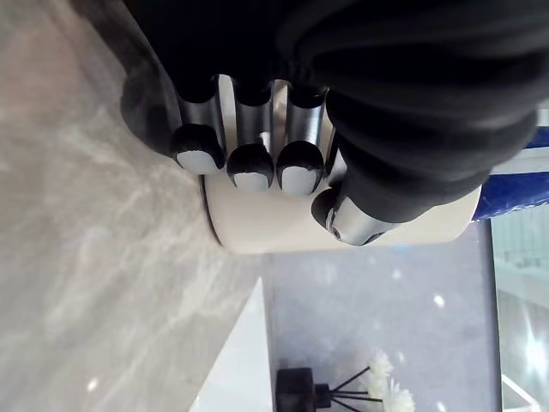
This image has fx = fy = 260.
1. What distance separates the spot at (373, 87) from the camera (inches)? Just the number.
2.0
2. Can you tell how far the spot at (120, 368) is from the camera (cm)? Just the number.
6.9
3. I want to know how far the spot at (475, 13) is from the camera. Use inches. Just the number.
1.5
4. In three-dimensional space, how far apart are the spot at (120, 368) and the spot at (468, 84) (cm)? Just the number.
10.0
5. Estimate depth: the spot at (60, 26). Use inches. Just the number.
2.1
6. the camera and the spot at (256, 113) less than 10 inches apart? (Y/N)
Y.
